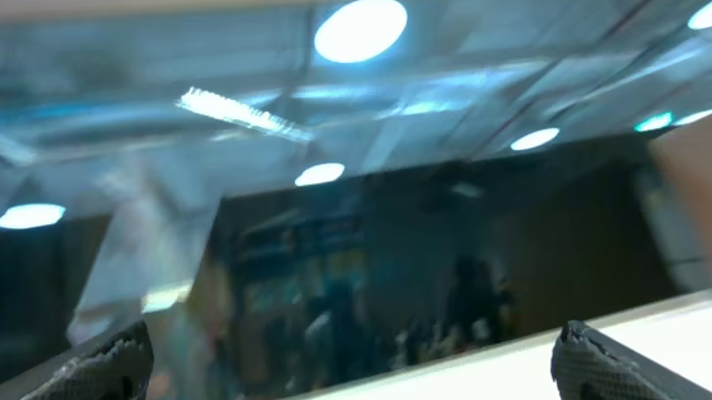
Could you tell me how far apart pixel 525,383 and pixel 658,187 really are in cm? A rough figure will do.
Close to 63cm.

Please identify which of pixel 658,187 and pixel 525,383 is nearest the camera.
Pixel 525,383, it seems.

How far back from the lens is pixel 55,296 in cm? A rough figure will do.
Roughly 78cm.

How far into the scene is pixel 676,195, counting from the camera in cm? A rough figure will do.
Its depth is about 102cm.

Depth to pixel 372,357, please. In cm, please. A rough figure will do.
Around 85cm.

